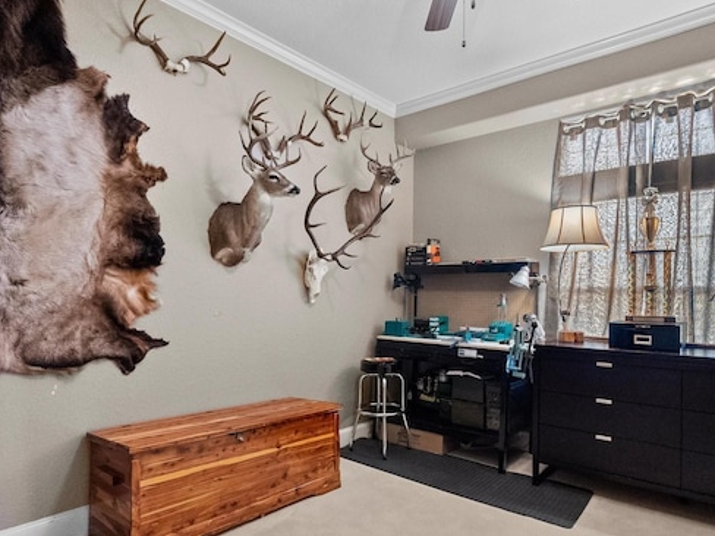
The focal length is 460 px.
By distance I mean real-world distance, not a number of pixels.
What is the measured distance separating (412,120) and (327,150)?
104cm

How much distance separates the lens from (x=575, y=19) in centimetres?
301

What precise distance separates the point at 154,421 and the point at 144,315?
60 centimetres

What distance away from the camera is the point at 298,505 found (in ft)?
8.77

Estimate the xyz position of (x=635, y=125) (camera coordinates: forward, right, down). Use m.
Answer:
(3.47, 2.08, -1.06)

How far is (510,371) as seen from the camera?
3265 mm

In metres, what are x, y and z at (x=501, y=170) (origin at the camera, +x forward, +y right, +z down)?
(4.15, 1.29, -0.86)

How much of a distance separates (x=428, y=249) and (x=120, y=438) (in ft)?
9.53

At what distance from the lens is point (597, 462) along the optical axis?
2.74 m

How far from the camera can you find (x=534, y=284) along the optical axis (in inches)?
149

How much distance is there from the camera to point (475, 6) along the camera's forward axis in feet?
9.44

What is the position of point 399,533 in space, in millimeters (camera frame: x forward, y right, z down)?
(2330, 220, 1401)

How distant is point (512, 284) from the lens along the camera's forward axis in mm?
3911

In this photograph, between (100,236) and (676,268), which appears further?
(676,268)

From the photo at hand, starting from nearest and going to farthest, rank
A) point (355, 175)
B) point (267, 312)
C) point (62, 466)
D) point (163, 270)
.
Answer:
point (62, 466)
point (163, 270)
point (267, 312)
point (355, 175)

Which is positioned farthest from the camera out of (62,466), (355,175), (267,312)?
(355,175)

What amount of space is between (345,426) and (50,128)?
286cm

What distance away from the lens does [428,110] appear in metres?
4.26

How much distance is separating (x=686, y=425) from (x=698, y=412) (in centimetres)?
10

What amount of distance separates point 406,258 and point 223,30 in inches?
93.1

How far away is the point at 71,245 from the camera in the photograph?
2382 mm

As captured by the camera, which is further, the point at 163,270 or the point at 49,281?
the point at 163,270

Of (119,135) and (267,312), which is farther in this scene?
(267,312)
